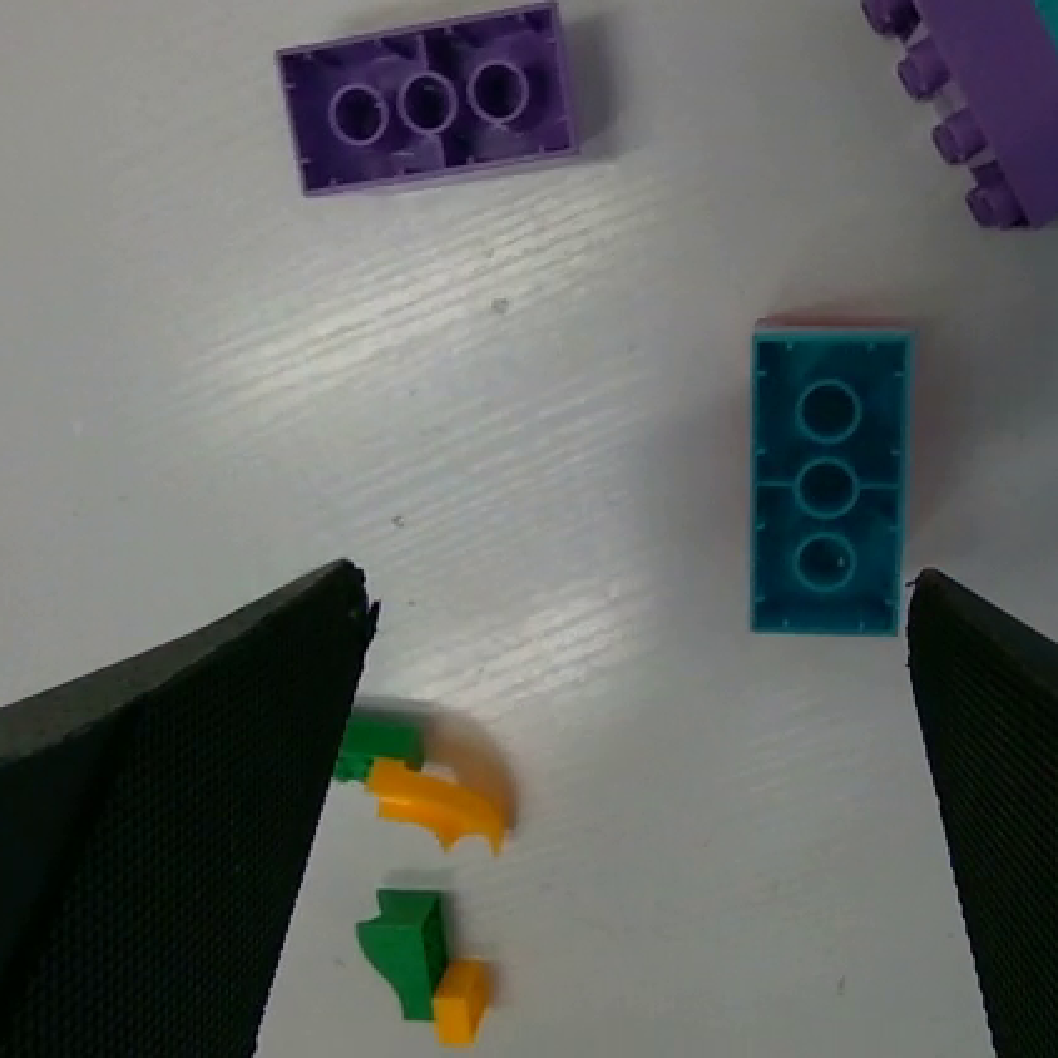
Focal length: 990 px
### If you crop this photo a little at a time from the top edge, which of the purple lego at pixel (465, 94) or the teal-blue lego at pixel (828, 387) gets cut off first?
the purple lego

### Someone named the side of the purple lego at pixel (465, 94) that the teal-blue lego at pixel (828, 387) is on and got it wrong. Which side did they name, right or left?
left

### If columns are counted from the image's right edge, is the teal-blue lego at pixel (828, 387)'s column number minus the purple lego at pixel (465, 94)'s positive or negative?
negative

